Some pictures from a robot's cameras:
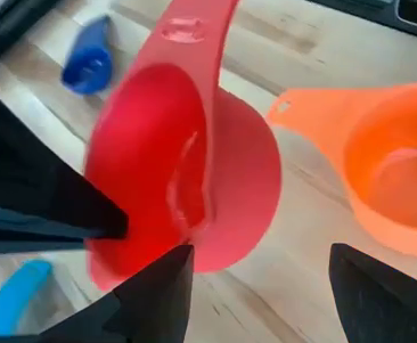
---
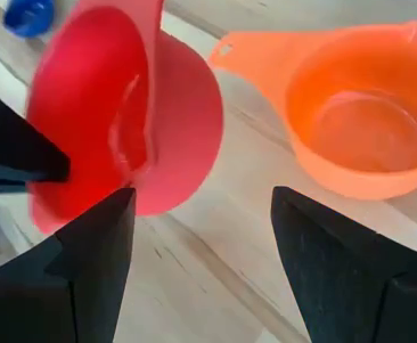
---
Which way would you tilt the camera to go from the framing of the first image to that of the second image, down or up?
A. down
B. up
A
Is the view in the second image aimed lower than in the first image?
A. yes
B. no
A
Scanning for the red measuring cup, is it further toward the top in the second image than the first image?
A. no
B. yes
B
